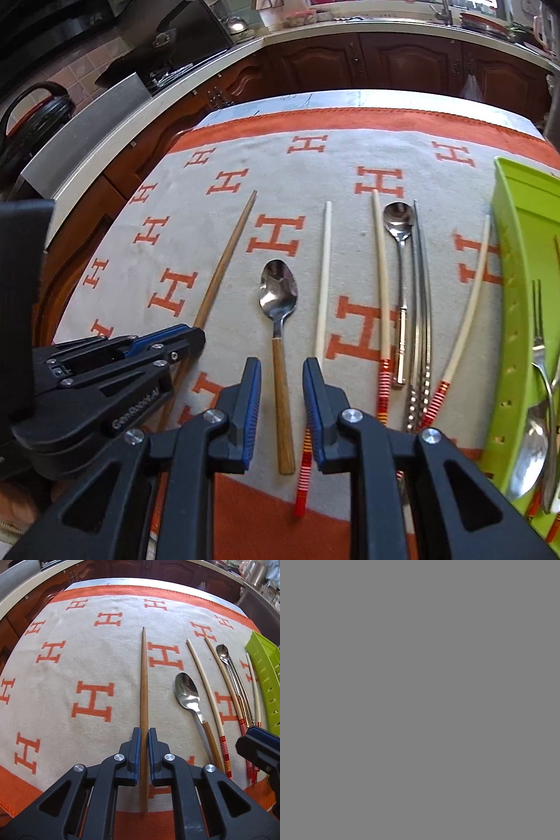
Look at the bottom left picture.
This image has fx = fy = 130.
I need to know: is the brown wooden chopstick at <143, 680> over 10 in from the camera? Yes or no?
No

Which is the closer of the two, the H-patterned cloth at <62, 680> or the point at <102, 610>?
The H-patterned cloth at <62, 680>

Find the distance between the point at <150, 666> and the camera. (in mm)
162 mm

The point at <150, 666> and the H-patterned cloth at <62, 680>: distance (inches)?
4.5 in

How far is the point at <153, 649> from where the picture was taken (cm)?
17.3 cm

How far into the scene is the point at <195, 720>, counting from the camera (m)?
0.141 m

